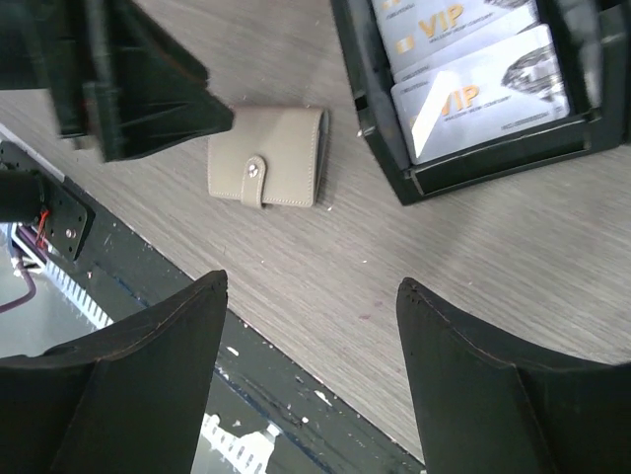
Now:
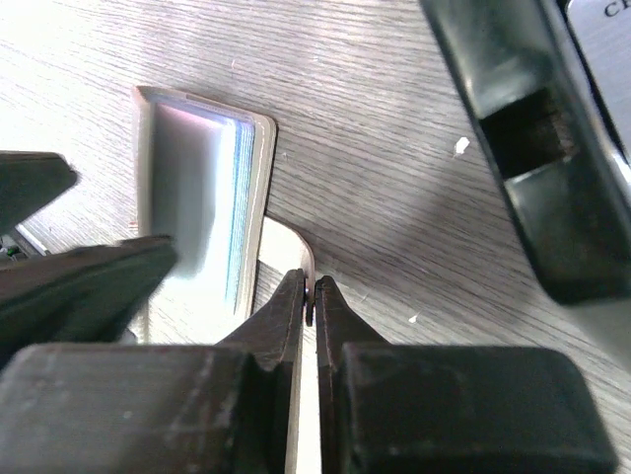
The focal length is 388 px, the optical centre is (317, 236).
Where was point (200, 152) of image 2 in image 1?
[236, 118]
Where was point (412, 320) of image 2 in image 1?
[329, 209]
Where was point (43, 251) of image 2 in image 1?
[61, 177]
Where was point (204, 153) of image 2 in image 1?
[238, 119]
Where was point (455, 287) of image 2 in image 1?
[349, 192]
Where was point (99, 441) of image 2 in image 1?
on the gripper
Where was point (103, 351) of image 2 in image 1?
on the gripper
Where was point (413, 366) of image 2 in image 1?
on the gripper
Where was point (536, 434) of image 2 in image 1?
on the gripper
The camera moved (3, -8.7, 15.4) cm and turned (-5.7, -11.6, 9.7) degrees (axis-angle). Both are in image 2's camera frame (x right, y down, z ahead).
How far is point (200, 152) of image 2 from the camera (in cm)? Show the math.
Same point in image 1: (236, 118)
Lens distortion: small
With the camera's turn undone = (236, 118) rotated by (5.7, 11.6, -9.7) degrees = (292, 87)
Shift in x = 292 − 200 = 92 px
Pixels from centre = 292 − 317 = -25 px
Depth = (focal length × move right − pixels from centre × move ahead) / shift = (388 × 3 − (-25) × 15.4) / 92 = (1164 − (-385)) / 92 = 1549 / 92 = 16.8 cm
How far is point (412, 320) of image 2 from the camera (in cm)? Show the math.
Same point in image 1: (329, 209)
Lens distortion: small
With the camera's turn undone = (329, 209) rotated by (5.7, 11.6, -9.7) degrees = (401, 160)
Shift in y = 160 − 320 = -160 px
Pixels from centre = 160 − 236 = -76 px
Depth = (focal length × move down − pixels from centre × move ahead) / shift = (388 × (-8.7) − (-76) × 15.4) / (-160) = (-3375.6 − (-1170.4)) / (-160) = -2205.2 / (-160) = 13.8 cm
